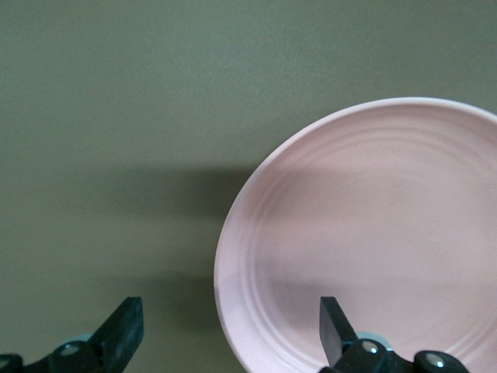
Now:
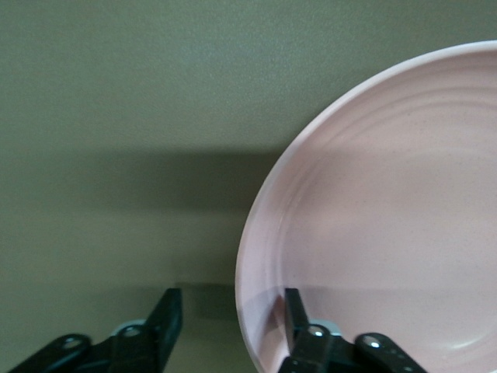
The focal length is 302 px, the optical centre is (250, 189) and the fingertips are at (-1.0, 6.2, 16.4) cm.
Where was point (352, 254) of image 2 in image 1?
[312, 256]
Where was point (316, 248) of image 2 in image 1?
[283, 250]
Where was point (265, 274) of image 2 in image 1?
[240, 271]
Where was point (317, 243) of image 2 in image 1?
[283, 246]
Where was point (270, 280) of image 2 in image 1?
[245, 276]
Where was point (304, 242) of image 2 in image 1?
[272, 245]
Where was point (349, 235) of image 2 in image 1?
[310, 240]
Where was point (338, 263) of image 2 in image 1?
[301, 263]
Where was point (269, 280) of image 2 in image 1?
[243, 277]
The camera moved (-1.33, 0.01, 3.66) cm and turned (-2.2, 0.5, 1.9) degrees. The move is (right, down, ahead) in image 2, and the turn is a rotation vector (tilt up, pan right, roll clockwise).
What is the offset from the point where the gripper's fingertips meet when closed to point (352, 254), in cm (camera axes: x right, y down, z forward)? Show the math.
Same point in image 1: (312, 256)
Lens distortion: small
Without the rotation = (312, 256) rotated by (2.2, -0.5, -1.9) degrees = (311, 242)
Shift in x = 311 - 352 = -41 px
Pixels from centre = 311 - 250 = 61 px
Depth = (focal length × move right - pixels from centre × move ahead) / shift = (302 × (-1.33) - 61 × 3.66) / (-41) = (-401.66 - 223.26) / (-41) = -624.92 / (-41) = 15.2 cm
Right of the camera = (x - centre x) × depth / focal length = (352 - 250) × 15.2 / 302 = 5.1 cm
Down from the camera = (y - centre y) × depth / focal length = (254 - 189) × 15.2 / 302 = 3.3 cm
Offset = (right, down, depth) - fingertips = (5.1, 3.3, 15.2) - (-1.0, 6.2, 16.4) = (6.1, -2.9, -1.2) cm
Would closing now pinch that exact spot? no
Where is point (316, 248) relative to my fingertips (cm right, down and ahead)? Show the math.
Same point in image 1: (283, 250)
Lens distortion: small
Without the rotation = (283, 250) rotated by (2.2, -0.5, -1.9) degrees = (282, 237)
Shift in x = 282 - 316 = -34 px
Pixels from centre = 282 - 250 = 32 px
Depth = (focal length × move right - pixels from centre × move ahead) / shift = (302 × (-1.33) - 32 × 3.66) / (-34) = (-401.66 - 117.12) / (-34) = -518.78 / (-34) = 15.3 cm
Right of the camera = (x - centre x) × depth / focal length = (316 - 250) × 15.3 / 302 = 3.3 cm
Down from the camera = (y - centre y) × depth / focal length = (248 - 189) × 15.3 / 302 = 3.0 cm
Offset = (right, down, depth) - fingertips = (3.3, 3.0, 15.3) - (-1.0, 6.2, 16.4) = (4.3, -3.2, -1.1) cm
Would closing now pinch that exact spot? no
